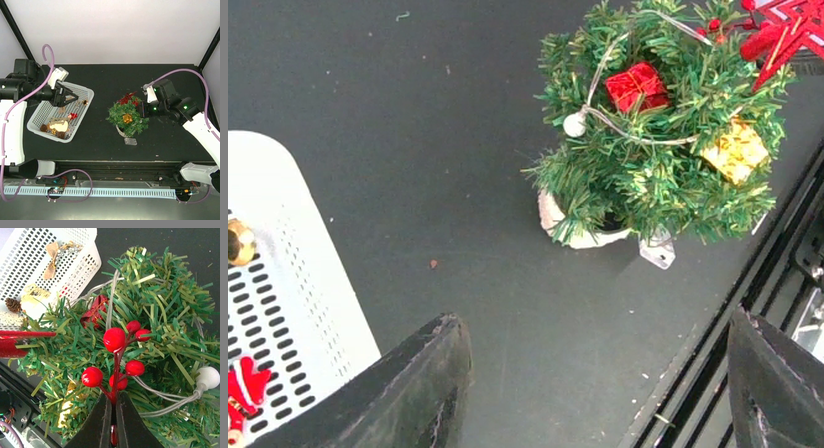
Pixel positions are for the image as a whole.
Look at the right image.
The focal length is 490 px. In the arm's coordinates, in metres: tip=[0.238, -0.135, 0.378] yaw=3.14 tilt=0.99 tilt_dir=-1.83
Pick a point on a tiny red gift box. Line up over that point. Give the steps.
Tiny red gift box: at (634, 89)
Going straight down, the gripper lands at: (442, 408)
Offset right in the image ≈ 0.074 m
Offset up in the image ≈ 0.181 m
Image right, in the arm's axes = (cos(yaw), sin(yaw)) = (cos(3.14), sin(3.14)) = (-1.000, 0.002)
Image up, in the arm's axes = (-sin(yaw), cos(yaw)) = (-0.002, -1.000)
Move = offset right × image right + offset up × image up = 0.074 × (-1.000, 0.002) + 0.181 × (-0.002, -1.000) = (-0.074, -0.181) m
Target = tip + move = (0.238, -0.135) + (-0.074, -0.181) = (0.164, -0.316) m
Length of the move = √((-0.074)² + (-0.181)²) = 0.196 m
Lined up before the move (within 0.02 m)? 0.196 ≥ 0.02, so no
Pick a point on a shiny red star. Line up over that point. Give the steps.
Shiny red star: at (804, 7)
Going straight down, the gripper lands at: (442, 408)
Offset right in the image ≈ 0.112 m
Offset up in the image ≈ 0.162 m
Image right, in the arm's axes = (cos(yaw), sin(yaw)) = (cos(3.14), sin(3.14)) = (-1.000, 0.002)
Image up, in the arm's axes = (-sin(yaw), cos(yaw)) = (-0.002, -1.000)
Move = offset right × image right + offset up × image up = 0.112 × (-1.000, 0.002) + 0.162 × (-0.002, -1.000) = (-0.112, -0.162) m
Target = tip + move = (0.238, -0.135) + (-0.112, -0.162) = (0.126, -0.297) m
Length of the move = √((-0.112)² + (-0.162)²) = 0.197 m
Lined up before the move (within 0.02 m)? 0.197 ≥ 0.02, so no
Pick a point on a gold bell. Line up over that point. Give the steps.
Gold bell: at (230, 240)
Going straight down, the gripper lands at: (442, 408)
Offset right in the image ≈ -0.179 m
Offset up in the image ≈ 0.111 m
Image right, in the arm's axes = (cos(yaw), sin(yaw)) = (cos(3.14), sin(3.14)) = (-1.000, 0.002)
Image up, in the arm's axes = (-sin(yaw), cos(yaw)) = (-0.002, -1.000)
Move = offset right × image right + offset up × image up = -0.179 × (-1.000, 0.002) + 0.111 × (-0.002, -1.000) = (0.179, -0.111) m
Target = tip + move = (0.238, -0.135) + (0.179, -0.111) = (0.417, -0.246) m
Length of the move = √(0.179² + (-0.111)²) = 0.211 m
Lined up before the move (within 0.02 m)? 0.211 ≥ 0.02, so no
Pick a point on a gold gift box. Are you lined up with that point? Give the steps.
Gold gift box: at (737, 150)
Going straight down, the gripper lands at: (442, 408)
Offset right in the image ≈ 0.144 m
Offset up in the image ≈ 0.147 m
Image right, in the arm's axes = (cos(yaw), sin(yaw)) = (cos(3.14), sin(3.14)) = (-1.000, 0.002)
Image up, in the arm's axes = (-sin(yaw), cos(yaw)) = (-0.002, -1.000)
Move = offset right × image right + offset up × image up = 0.144 × (-1.000, 0.002) + 0.147 × (-0.002, -1.000) = (-0.144, -0.147) m
Target = tip + move = (0.238, -0.135) + (-0.144, -0.147) = (0.094, -0.282) m
Length of the move = √((-0.144)² + (-0.147)²) = 0.206 m
Lined up (within 0.02 m)? 0.206 ≥ 0.02, so no
